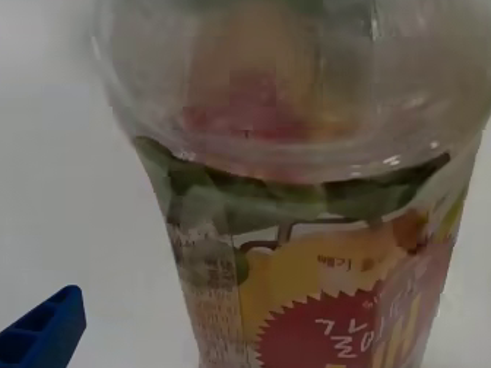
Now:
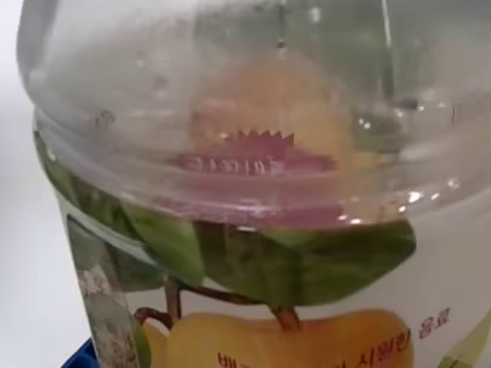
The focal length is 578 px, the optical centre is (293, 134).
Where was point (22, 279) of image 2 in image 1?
out of view
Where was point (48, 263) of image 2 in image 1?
out of view
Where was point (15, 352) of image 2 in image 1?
out of view
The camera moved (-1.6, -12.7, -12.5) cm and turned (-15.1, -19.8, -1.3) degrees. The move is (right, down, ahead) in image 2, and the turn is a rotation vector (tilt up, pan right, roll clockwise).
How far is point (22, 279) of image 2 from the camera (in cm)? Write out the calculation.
In image 1: out of view, so can't triangulate
Depth by eye: about 44.2 cm
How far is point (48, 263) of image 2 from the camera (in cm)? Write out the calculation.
In image 1: out of view, so can't triangulate
Depth by eye: about 44.5 cm
